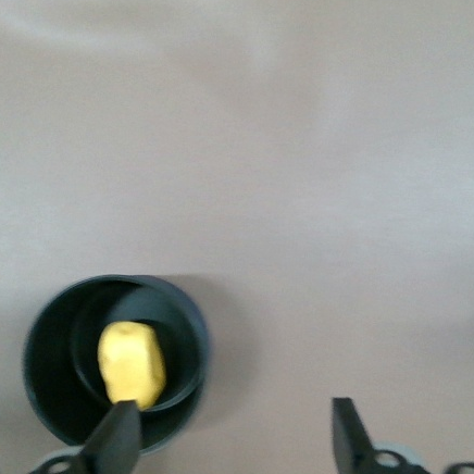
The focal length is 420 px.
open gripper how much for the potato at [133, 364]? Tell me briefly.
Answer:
Probably around 6.3 cm.
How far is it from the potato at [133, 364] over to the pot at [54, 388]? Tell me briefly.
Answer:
The distance is about 8.3 cm.
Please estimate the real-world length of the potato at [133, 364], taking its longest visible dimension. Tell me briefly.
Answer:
8.9 cm, roughly.
